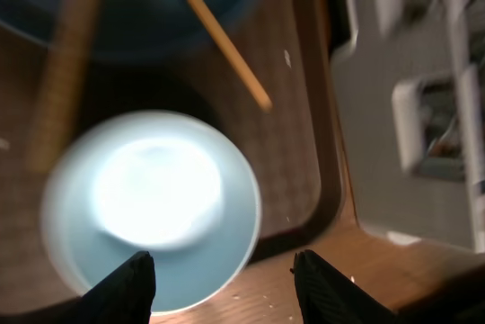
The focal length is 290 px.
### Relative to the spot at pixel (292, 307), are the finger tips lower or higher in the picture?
higher

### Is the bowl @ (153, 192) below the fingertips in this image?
no

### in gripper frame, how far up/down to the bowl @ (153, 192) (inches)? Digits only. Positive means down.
1.6

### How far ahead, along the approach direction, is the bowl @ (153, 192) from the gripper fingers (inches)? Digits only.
4.3

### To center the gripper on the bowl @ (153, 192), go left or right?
left

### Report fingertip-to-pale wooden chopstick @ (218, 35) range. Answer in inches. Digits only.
4.7

